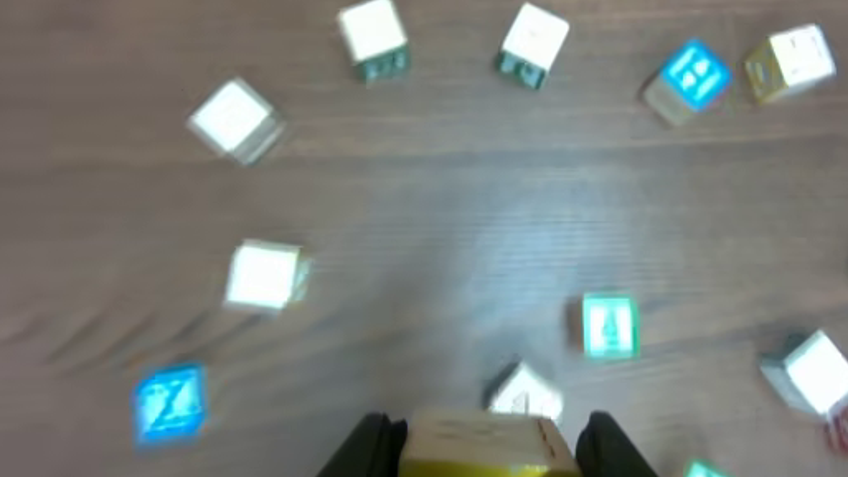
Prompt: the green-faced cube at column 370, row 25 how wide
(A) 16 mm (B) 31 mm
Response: B

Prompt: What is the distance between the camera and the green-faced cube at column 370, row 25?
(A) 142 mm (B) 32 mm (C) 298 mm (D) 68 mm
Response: C

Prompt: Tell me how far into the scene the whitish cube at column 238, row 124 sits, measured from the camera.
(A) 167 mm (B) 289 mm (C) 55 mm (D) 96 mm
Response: B

